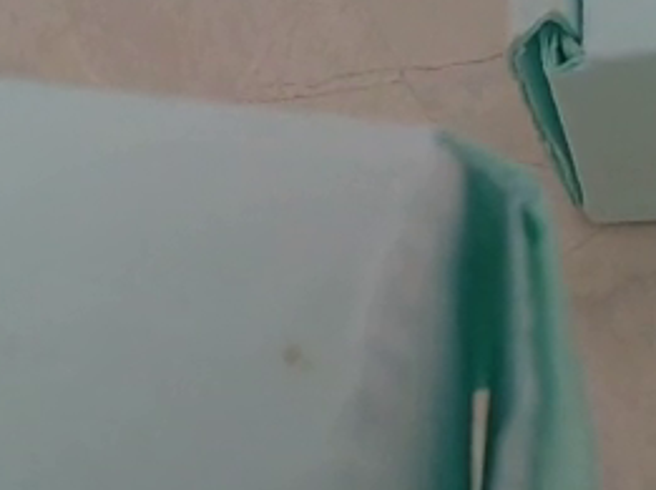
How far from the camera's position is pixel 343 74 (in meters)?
0.157

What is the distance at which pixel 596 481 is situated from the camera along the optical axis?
0.385 ft

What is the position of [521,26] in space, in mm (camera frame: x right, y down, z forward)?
(20, -22, 99)

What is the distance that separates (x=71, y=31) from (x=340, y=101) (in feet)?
0.183

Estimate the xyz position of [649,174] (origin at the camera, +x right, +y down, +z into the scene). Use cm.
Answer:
(3.9, -0.8, 11.6)

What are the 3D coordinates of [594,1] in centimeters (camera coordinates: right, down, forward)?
(2.7, -2.4, 9.8)

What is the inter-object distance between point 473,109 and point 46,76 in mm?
78

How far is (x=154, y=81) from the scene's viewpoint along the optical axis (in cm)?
17.0

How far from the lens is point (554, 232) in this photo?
0.436ft

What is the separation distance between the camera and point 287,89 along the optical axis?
160 mm

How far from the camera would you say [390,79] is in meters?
0.154

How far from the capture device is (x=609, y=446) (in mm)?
121

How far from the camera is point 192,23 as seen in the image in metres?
0.172

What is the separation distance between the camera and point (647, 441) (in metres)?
0.119

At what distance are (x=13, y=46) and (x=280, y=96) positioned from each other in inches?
2.20
